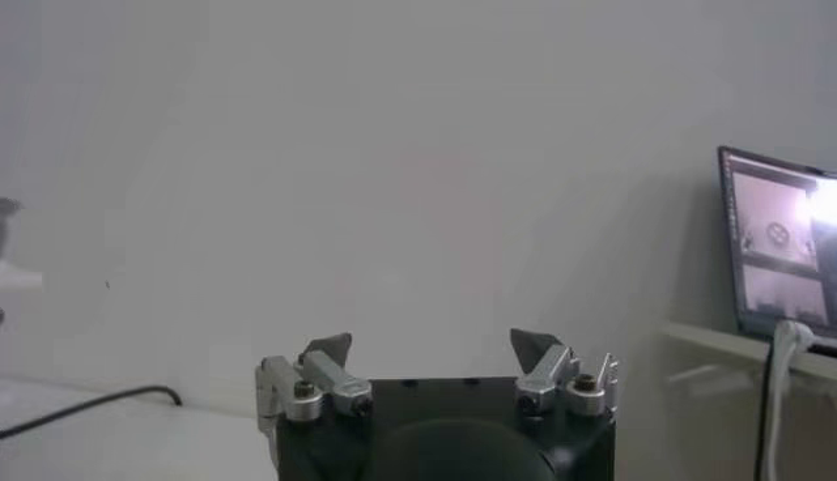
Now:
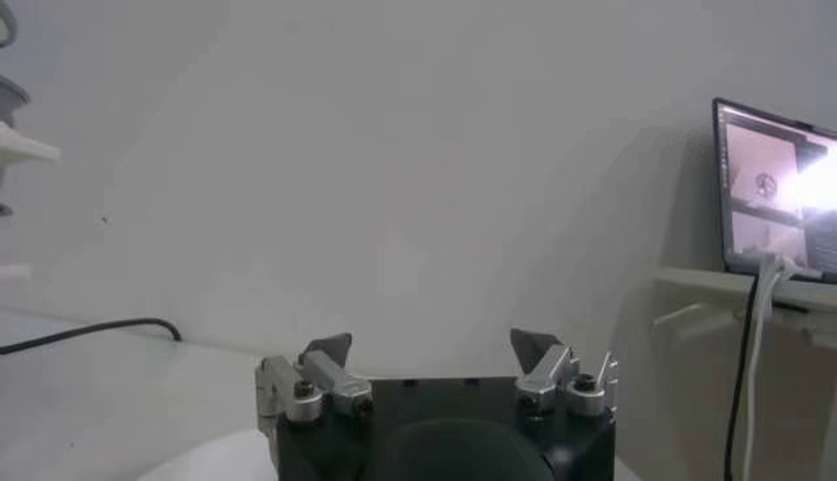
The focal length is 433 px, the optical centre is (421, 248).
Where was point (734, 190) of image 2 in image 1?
[744, 242]
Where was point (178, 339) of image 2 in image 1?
[179, 404]
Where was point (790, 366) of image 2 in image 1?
[815, 434]
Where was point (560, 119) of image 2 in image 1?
[562, 172]
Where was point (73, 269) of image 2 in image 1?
[77, 334]
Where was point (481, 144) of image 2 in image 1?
[482, 199]
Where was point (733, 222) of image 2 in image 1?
[744, 276]
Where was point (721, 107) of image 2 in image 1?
[727, 156]
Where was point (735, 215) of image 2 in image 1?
[747, 268]
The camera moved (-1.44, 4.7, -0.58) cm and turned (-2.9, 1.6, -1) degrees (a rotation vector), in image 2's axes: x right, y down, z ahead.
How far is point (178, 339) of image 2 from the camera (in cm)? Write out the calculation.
Match in image 1: (179, 404)
Lens distortion: small
With the camera's turn undone = (179, 404) rotated by (2.9, -1.6, 1) degrees = (165, 378)
Shift in y = 378 - 339 = 39 px
Pixels from centre = 378 - 248 = 130 px
Depth = (focal length * move down - pixels from centre * move ahead) / shift = (433 * 4.7 - 130 * (-0.58)) / 39 = (2035.1 - (-75.4)) / 39 = 2110.5 / 39 = 54.1 cm
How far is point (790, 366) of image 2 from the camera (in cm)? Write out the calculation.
Match in image 1: (815, 434)
Lens distortion: small
With the camera's turn undone = (815, 434) rotated by (2.9, -1.6, 1) degrees = (783, 411)
Shift in y = 411 - 366 = 45 px
Pixels from centre = 411 - 248 = 163 px
Depth = (focal length * move down - pixels from centre * move ahead) / shift = (433 * 4.7 - 163 * (-0.58)) / 45 = (2035.1 - (-94.54)) / 45 = 2129.64 / 45 = 47.3 cm
